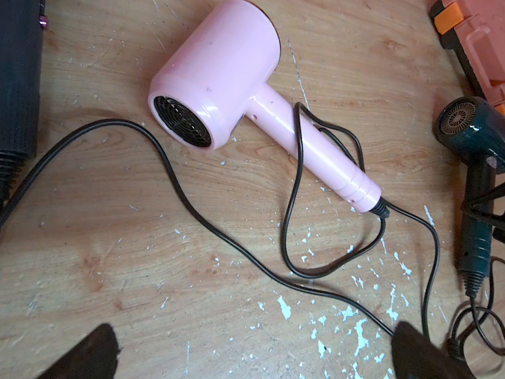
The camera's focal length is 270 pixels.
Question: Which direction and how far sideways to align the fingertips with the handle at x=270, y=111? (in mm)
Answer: 17 millimetres right

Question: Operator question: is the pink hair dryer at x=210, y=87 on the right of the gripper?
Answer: no

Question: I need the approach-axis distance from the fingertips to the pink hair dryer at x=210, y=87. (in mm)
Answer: 145 millimetres

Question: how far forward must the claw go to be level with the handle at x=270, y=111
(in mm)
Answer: 184 millimetres

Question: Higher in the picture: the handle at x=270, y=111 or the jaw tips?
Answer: the handle at x=270, y=111

